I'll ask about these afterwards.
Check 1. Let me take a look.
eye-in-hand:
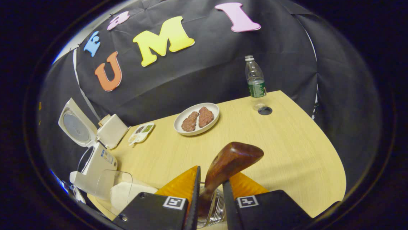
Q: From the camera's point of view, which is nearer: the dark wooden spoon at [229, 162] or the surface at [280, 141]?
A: dark wooden spoon at [229, 162]
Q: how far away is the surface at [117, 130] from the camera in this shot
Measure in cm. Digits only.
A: 60.9
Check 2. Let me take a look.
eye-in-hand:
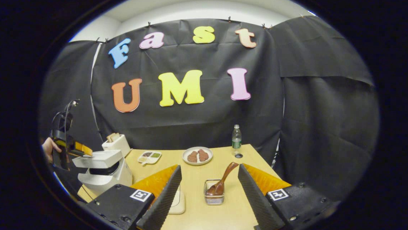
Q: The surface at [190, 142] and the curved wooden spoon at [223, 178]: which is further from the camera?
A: surface at [190, 142]
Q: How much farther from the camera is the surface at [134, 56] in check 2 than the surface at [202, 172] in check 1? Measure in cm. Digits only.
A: 52.5
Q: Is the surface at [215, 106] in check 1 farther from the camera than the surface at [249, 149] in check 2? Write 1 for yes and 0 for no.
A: 0
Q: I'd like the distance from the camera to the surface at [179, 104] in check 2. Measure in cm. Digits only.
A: 89.5
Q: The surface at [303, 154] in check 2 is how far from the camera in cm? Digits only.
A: 63.0
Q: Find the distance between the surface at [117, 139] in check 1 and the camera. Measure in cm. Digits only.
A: 58.4
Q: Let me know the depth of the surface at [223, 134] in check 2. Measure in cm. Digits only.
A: 94.1
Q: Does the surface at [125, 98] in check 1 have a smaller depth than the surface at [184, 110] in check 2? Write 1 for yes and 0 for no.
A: 1
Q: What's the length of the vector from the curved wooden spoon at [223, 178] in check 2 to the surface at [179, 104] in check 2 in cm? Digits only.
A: 69.8
